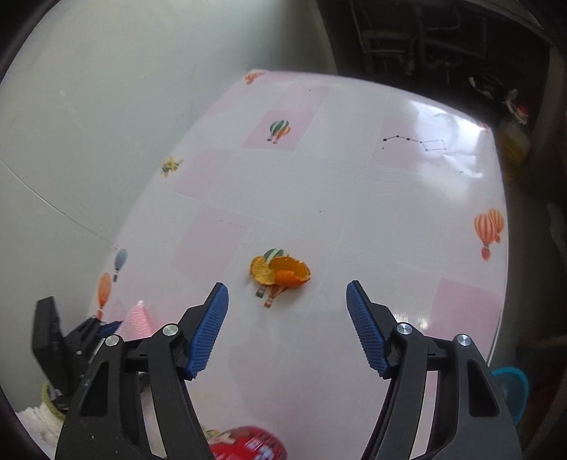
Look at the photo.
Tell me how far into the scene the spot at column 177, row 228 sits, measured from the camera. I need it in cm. approx. 27.0 cm
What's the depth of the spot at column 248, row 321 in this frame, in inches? approx. 7.1 in
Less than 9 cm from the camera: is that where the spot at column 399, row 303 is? no
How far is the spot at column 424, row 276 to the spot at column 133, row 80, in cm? approx. 57.2 cm
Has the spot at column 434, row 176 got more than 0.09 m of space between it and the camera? yes
